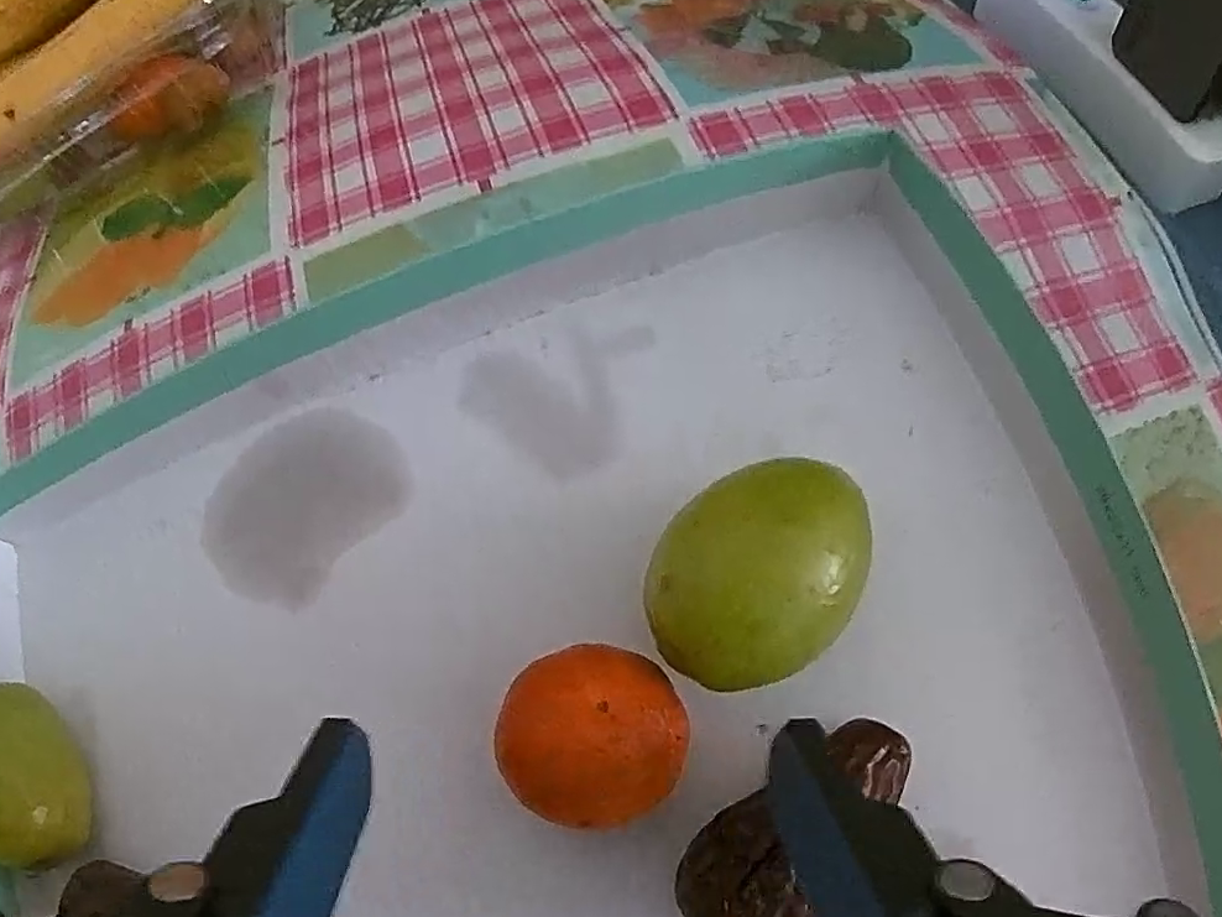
Query: I'm wondering whether the green fruit at pixel x=756, y=572 is less wide than 30mm.
Result: No
Query: Which is at a greater distance from the camera, the green fruit at pixel x=756, y=572 or the white power strip at pixel x=1038, y=3?
Result: The white power strip
